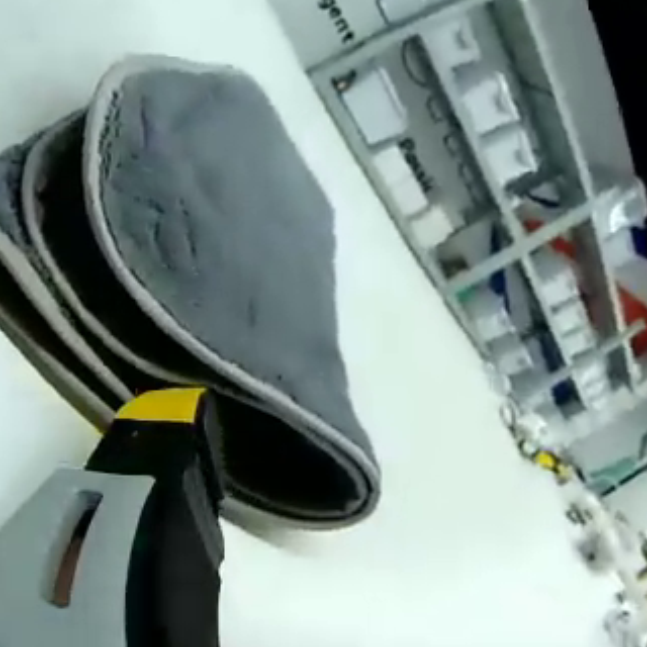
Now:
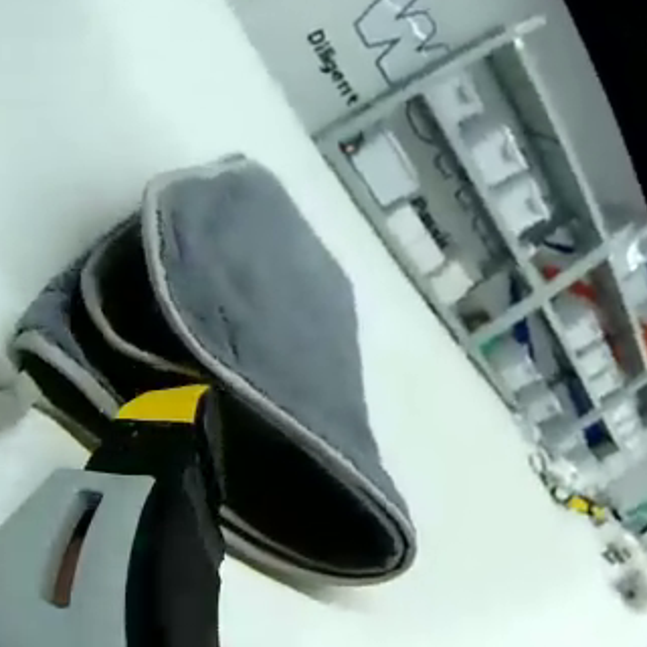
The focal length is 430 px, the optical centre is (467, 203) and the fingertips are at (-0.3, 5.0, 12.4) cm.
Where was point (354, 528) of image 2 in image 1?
[313, 471]
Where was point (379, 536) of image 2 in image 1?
[340, 480]
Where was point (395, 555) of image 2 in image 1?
[357, 499]
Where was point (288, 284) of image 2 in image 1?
[263, 191]
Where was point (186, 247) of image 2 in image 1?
[153, 133]
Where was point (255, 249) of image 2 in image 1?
[231, 152]
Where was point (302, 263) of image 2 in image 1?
[281, 175]
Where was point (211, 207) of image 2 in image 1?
[188, 101]
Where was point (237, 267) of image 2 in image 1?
[207, 168]
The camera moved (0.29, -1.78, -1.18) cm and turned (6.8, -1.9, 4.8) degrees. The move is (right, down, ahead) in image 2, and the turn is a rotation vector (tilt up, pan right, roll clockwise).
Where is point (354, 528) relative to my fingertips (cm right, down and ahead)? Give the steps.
In image 1: (313, 471)
Lens distortion: too large to triangulate
Depth by eye ≈ 13.7 cm
Right of the camera ≈ -4.7 cm
Down from the camera ≈ 13.6 cm
Offset = (right, down, depth) - fingertips = (-4.7, 13.6, 13.7) - (-0.3, 5.0, 12.4) = (-4.4, 8.6, 1.3) cm
Between the fingers? no
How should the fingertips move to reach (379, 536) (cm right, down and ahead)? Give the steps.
In image 1: (340, 480)
Lens distortion: too large to triangulate
Depth by eye ≈ 13.5 cm
Right of the camera ≈ -3.6 cm
Down from the camera ≈ 13.8 cm
Offset = (right, down, depth) - fingertips = (-3.6, 13.8, 13.5) - (-0.3, 5.0, 12.4) = (-3.3, 8.8, 1.1) cm
Between the fingers? no
